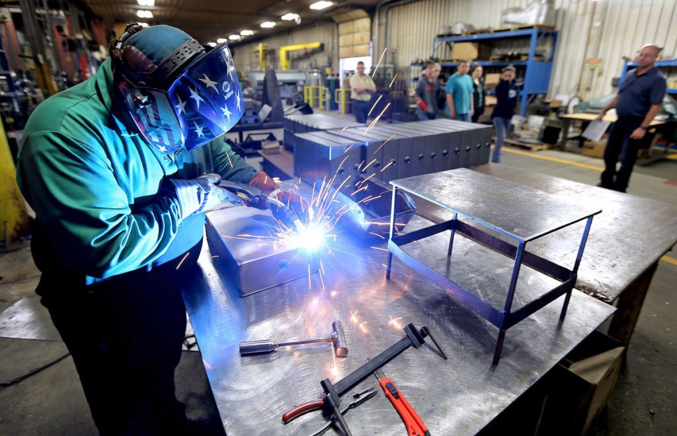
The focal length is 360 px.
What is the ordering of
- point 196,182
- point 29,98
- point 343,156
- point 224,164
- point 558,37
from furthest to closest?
point 558,37
point 29,98
point 343,156
point 224,164
point 196,182

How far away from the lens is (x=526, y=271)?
1.56 metres

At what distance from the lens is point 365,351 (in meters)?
1.09

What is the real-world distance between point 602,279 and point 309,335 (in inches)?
47.9

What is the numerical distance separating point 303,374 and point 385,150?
1.54 m

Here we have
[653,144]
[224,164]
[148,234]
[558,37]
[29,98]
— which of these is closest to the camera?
[148,234]

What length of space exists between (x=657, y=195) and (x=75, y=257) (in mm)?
5975

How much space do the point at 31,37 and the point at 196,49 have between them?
5534mm

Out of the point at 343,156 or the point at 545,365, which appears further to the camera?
the point at 343,156

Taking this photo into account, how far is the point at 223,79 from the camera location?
1132mm

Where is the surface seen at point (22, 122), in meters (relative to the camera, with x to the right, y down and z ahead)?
(-4.43, -1.34, 5.03)

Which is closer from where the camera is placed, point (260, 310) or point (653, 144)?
point (260, 310)

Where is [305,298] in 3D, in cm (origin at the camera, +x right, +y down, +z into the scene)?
(-12, 30, 134)

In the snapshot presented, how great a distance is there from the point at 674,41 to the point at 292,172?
23.8 feet

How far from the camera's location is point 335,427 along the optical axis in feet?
2.85

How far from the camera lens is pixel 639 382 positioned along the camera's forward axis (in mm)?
2029

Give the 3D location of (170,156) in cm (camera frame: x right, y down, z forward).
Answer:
(-59, -21, 126)

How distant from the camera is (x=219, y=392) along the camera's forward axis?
954mm

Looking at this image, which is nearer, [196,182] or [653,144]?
[196,182]

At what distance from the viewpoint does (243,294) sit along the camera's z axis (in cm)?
133

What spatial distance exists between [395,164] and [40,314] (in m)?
2.77

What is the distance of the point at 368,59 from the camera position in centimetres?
1229

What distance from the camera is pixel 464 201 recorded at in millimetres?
1195
